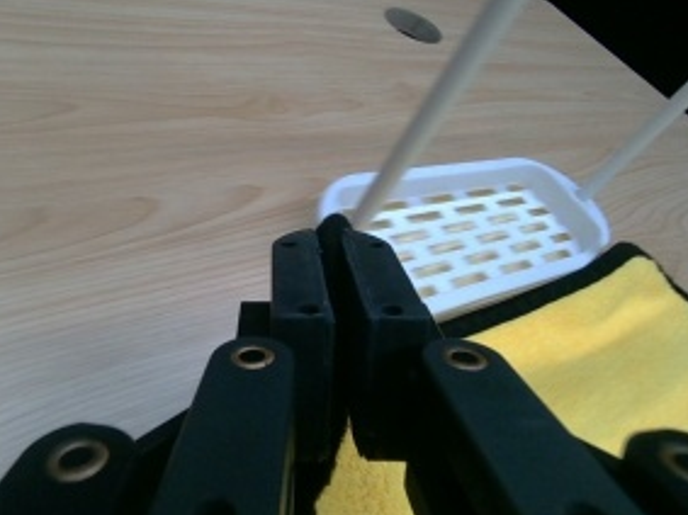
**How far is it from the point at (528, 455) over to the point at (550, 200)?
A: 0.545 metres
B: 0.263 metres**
B: 0.263 metres

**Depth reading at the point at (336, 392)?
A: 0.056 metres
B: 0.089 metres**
B: 0.089 metres

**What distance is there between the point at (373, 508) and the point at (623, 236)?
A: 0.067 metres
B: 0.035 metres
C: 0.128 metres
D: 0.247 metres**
D: 0.247 metres

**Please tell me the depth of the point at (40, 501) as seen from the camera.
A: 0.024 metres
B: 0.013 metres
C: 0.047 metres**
C: 0.047 metres

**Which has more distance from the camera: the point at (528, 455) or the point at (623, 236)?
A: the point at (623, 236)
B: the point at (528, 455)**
A: the point at (623, 236)

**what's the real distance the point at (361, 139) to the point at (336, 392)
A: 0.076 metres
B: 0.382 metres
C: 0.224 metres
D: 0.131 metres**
C: 0.224 metres

